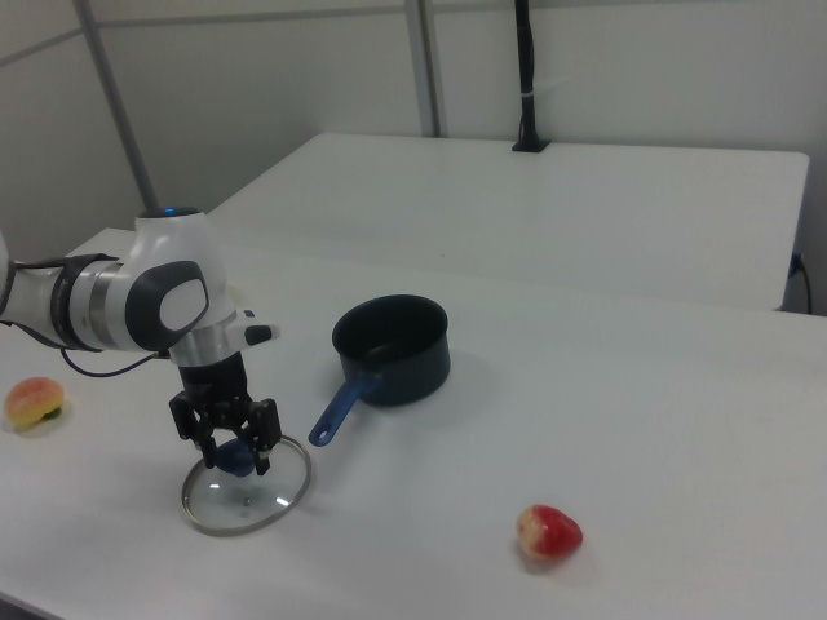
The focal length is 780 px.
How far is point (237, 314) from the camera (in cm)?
93.3
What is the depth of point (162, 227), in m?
0.834
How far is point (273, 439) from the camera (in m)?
0.970
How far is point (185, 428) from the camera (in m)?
1.002
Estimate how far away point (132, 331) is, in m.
0.784
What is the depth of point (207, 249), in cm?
87.3
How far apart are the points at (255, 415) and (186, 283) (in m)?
0.204
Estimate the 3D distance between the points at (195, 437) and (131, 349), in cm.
23.0
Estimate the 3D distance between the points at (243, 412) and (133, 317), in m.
0.223
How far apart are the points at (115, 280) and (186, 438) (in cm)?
29.5
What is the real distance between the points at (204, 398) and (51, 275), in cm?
22.2
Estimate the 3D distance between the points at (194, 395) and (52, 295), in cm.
20.4
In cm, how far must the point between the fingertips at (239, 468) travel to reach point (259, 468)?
4.3
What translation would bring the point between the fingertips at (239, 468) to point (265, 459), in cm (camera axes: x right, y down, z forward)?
4.0, -1.8, -3.3
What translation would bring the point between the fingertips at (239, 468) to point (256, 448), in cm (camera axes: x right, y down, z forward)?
3.1, -3.3, -4.6
